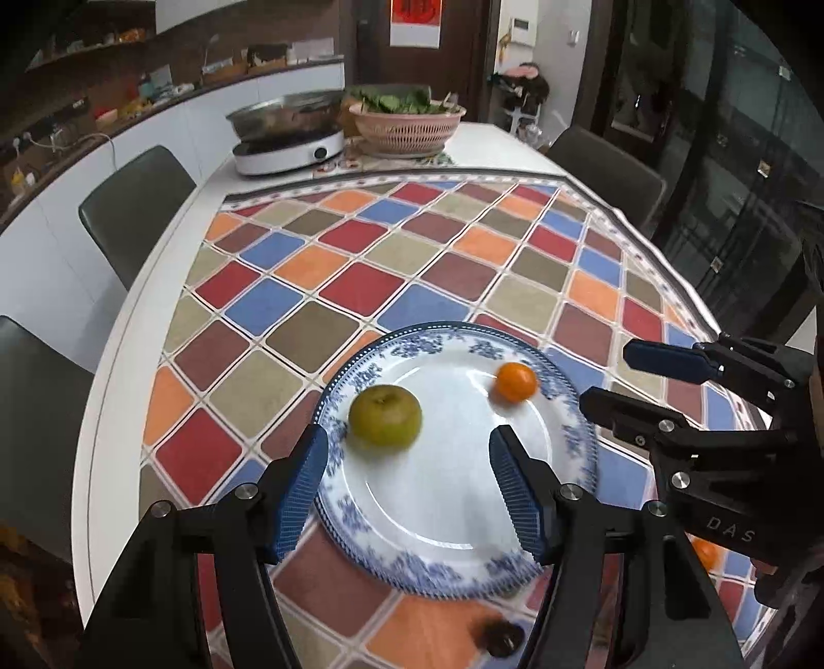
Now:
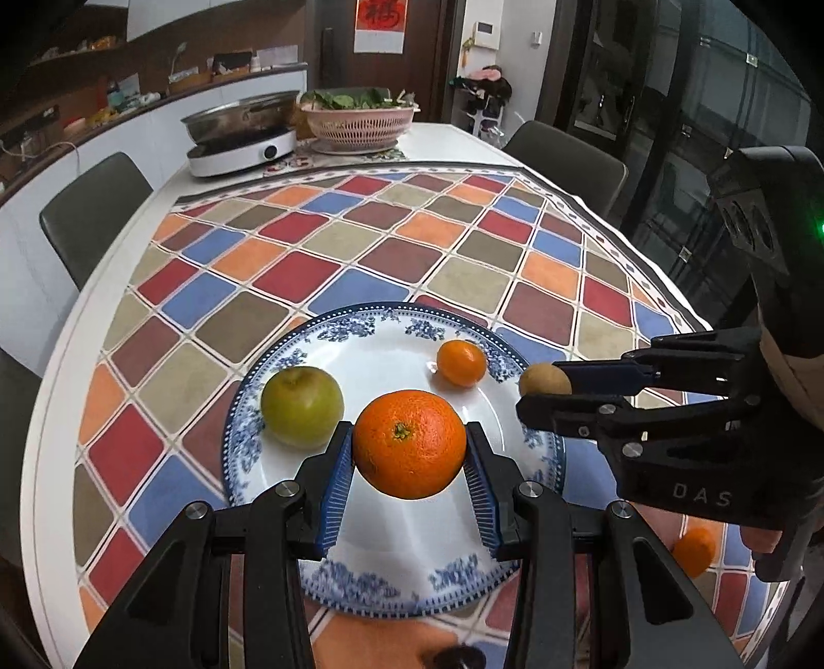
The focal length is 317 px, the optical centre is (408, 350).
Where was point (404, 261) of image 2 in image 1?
[463, 277]
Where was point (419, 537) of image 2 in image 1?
[479, 531]
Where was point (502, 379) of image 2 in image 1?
[551, 397]
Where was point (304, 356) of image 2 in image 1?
[380, 371]
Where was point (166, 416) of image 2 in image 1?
[241, 421]
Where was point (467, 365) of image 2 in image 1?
[521, 384]
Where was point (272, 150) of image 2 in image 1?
[321, 151]
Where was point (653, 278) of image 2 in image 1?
[685, 298]
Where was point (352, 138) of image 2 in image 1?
[401, 142]
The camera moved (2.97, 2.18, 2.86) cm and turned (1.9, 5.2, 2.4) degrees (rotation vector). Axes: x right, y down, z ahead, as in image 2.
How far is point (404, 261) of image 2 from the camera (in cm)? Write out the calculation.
Match in image 1: (463, 277)
Lens distortion: small
Corrected for the turn = (463, 277) rotated by (-1.9, -5.2, -2.4) degrees = (431, 287)
Parallax in x = 431 - 404 = 27 px
Pixels from centre = 431 - 408 = 23 px
Depth = (focal length · move right - pixels from centre · move ahead) / parallax = (317 · 2.97 - 23 · 2.86) / 27 = (941.49 - 65.78) / 27 = 875.71 / 27 = 32.4 cm
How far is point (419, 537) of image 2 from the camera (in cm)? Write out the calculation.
Match in image 1: (479, 531)
Lens distortion: too large to triangulate
Depth by eye ≈ 15.4 cm
